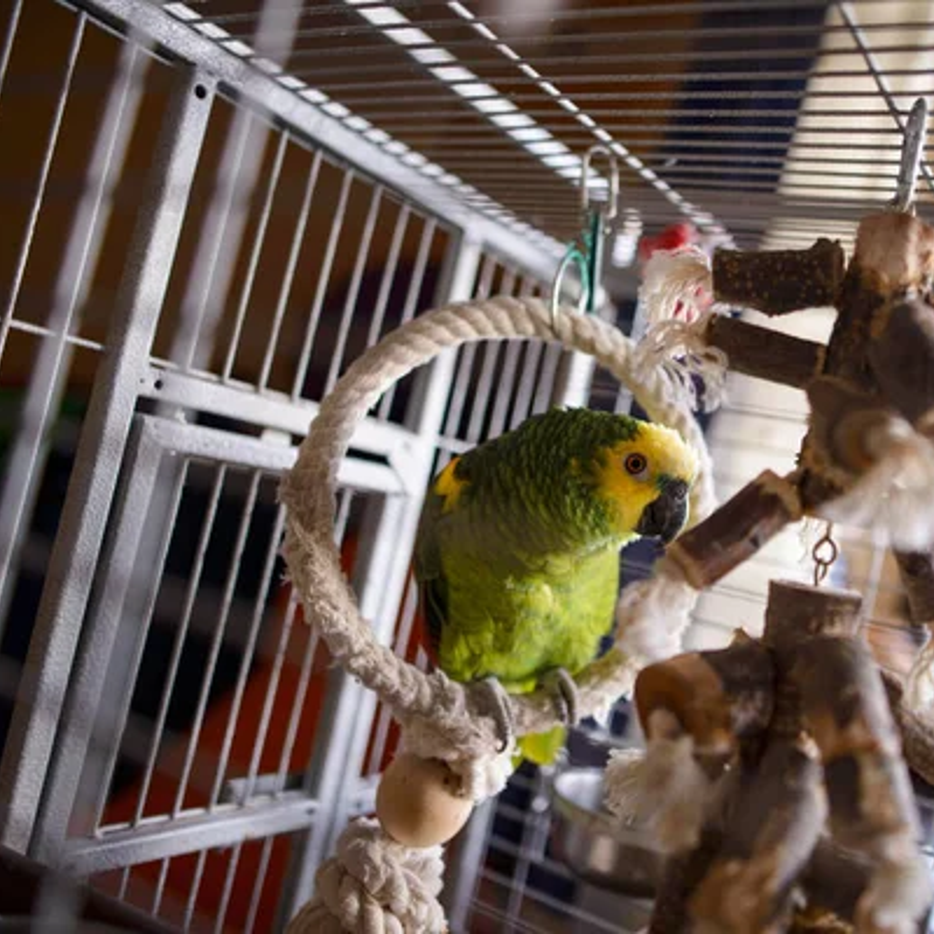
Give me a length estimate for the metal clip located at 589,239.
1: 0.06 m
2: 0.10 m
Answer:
2
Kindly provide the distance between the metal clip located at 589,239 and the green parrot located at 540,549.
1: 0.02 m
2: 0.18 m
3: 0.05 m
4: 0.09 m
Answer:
2
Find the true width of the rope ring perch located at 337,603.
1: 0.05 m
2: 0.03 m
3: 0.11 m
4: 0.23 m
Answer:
4
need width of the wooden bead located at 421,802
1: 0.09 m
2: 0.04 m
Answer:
2
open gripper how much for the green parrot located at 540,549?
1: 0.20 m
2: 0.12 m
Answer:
2
